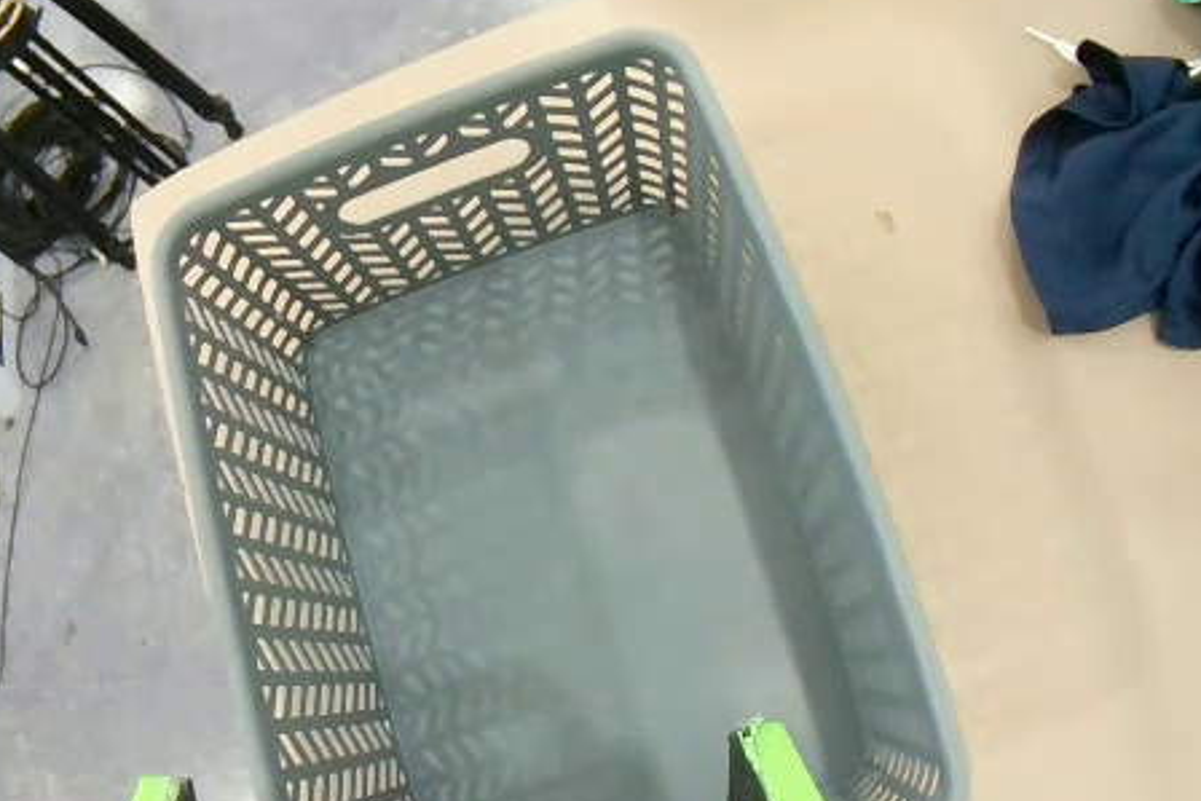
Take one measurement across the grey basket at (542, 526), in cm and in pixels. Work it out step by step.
Real size ~ 22.1 cm
Edges: (226, 629), (849, 421)
Apparent size = sqrt((849 - 226)**2 + (629 - 421)**2) = 657 px
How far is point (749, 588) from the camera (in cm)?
40.5
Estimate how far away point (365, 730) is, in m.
0.40
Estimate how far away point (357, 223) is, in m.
0.40
